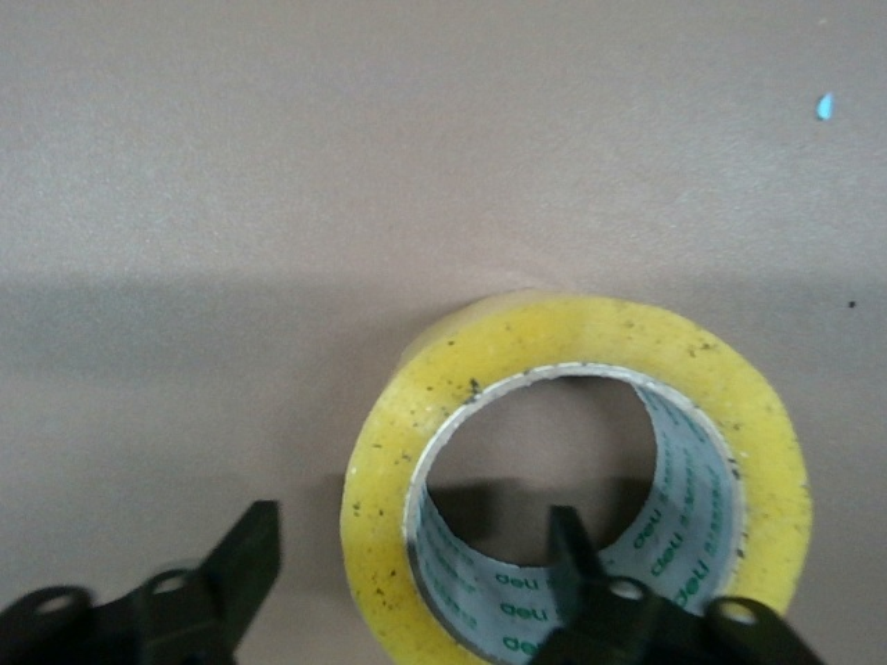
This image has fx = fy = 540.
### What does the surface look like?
Plain, smooth, brownish-grey.

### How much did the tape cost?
Can't tell from the photo.

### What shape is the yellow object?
It is a round ring with an open center.

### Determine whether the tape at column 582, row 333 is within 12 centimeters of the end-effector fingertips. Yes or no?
Yes

